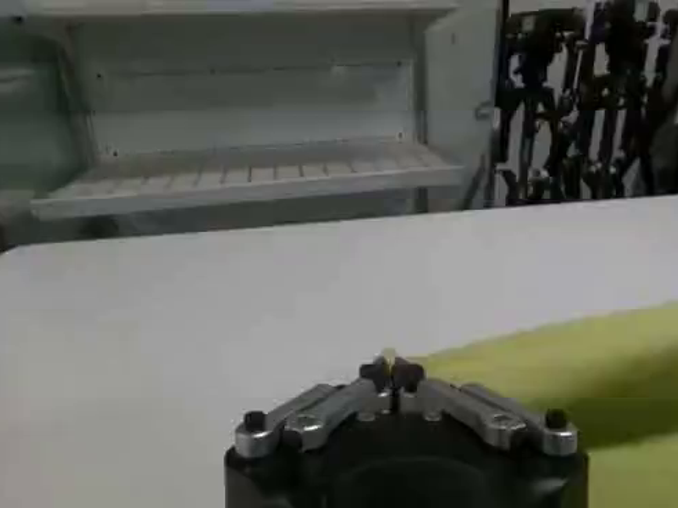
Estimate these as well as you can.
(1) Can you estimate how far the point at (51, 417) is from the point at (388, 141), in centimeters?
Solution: 116.4 cm
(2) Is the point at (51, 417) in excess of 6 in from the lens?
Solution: yes
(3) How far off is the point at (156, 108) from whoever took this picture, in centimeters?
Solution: 123.7 cm
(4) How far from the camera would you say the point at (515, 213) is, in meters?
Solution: 0.555 m
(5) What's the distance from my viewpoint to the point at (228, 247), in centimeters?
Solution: 50.1 cm
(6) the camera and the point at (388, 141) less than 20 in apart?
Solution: no
